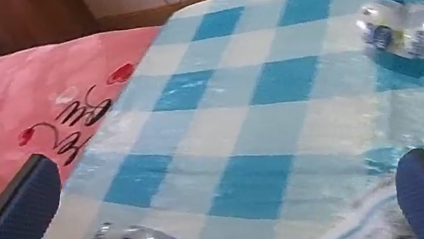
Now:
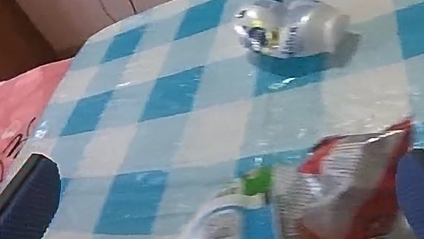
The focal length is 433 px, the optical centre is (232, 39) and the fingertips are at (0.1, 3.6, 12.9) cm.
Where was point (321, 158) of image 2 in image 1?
out of view
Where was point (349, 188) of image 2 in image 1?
out of view
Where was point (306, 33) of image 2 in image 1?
out of view
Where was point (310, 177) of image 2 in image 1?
out of view
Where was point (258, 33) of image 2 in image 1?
[384, 31]
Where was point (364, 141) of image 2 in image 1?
out of view
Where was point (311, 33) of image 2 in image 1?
out of view
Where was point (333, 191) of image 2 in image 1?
out of view
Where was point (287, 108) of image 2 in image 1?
[412, 106]
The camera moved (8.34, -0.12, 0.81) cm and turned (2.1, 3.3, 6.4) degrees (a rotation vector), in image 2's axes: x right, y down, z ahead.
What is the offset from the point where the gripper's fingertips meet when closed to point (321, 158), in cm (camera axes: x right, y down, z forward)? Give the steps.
In image 1: out of view, so can't triangulate
Estimated depth ≈ 18.7 cm
Right of the camera ≈ 4.0 cm
Down from the camera ≈ 5.3 cm
Offset = (right, down, depth) - fingertips = (4.0, 5.3, 18.7) - (0.1, 3.6, 12.9) = (3.9, 1.7, 5.8) cm
Between the fingers? no
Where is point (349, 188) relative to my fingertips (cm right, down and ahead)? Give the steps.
In image 1: out of view, so can't triangulate
Estimated depth ≈ 15.8 cm
Right of the camera ≈ 4.6 cm
Down from the camera ≈ 5.8 cm
Offset = (right, down, depth) - fingertips = (4.6, 5.8, 15.8) - (0.1, 3.6, 12.9) = (4.5, 2.2, 2.9) cm
Between the fingers? no
